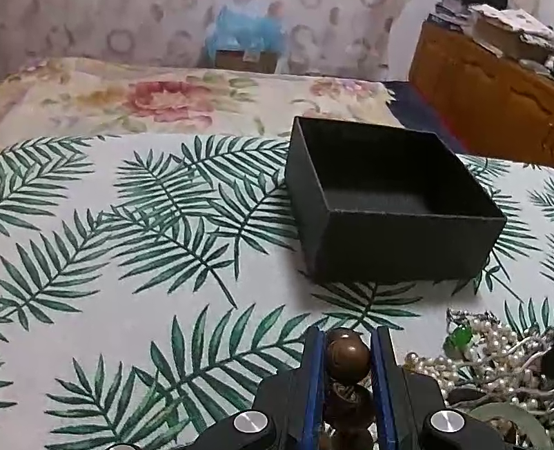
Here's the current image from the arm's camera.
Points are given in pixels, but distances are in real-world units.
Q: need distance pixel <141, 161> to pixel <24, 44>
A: approximately 201.8 centimetres
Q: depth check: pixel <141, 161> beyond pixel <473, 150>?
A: no
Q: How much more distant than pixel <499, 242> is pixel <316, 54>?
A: approximately 179.3 centimetres
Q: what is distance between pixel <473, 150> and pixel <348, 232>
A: approximately 180.4 centimetres
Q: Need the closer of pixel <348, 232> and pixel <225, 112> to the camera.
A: pixel <348, 232>
